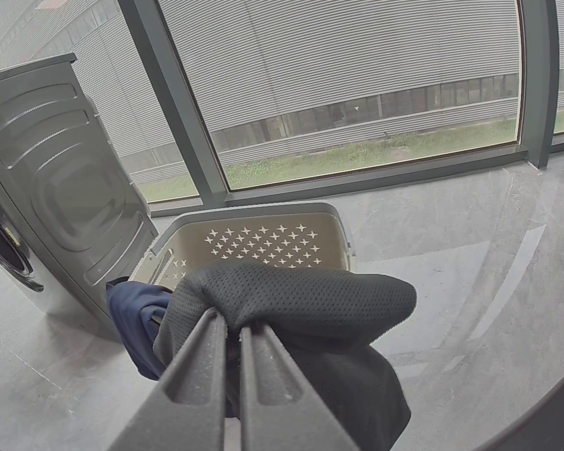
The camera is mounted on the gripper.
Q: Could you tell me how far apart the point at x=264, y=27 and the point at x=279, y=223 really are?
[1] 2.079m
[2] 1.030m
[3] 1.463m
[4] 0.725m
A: [4] 0.725m
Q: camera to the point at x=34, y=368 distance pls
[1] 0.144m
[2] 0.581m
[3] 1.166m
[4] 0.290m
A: [2] 0.581m
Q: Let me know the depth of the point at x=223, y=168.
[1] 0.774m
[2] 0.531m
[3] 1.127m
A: [3] 1.127m
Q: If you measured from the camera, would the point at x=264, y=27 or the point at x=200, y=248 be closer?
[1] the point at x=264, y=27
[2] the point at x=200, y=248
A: [2] the point at x=200, y=248
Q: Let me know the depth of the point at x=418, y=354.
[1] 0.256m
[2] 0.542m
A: [2] 0.542m
